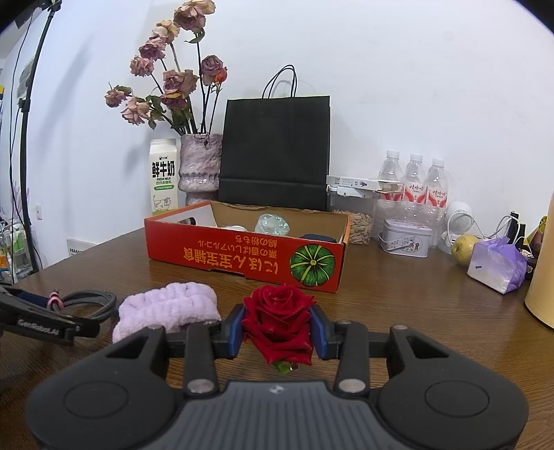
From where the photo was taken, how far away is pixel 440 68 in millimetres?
453

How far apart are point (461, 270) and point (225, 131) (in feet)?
1.99

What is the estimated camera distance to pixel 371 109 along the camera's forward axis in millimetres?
551

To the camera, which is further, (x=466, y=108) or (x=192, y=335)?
(x=466, y=108)

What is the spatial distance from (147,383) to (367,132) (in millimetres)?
667

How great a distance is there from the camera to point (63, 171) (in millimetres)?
876

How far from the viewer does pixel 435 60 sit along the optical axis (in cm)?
44.8

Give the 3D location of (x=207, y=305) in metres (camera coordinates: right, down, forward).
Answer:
(-0.060, 0.047, 0.208)

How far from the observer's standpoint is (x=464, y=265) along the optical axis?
0.44m

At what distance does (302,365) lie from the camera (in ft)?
0.67

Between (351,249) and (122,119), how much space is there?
88.6cm

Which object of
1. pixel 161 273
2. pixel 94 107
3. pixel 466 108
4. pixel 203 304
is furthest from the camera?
pixel 94 107

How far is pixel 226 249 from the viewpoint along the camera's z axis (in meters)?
0.36

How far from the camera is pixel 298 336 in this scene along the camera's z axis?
11.7 centimetres

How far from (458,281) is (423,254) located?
0.13 m

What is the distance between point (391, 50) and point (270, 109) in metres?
0.38

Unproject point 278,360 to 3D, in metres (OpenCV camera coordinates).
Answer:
(0.000, 0.053, 0.116)

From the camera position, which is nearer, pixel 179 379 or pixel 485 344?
pixel 179 379

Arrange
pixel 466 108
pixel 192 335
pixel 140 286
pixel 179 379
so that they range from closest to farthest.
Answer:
pixel 192 335, pixel 179 379, pixel 140 286, pixel 466 108

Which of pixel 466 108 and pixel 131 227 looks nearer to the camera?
pixel 466 108

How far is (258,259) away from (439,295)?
0.910 feet

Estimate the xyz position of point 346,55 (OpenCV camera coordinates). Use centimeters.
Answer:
(17.8, -51.0, 51.6)

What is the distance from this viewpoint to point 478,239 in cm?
41.5
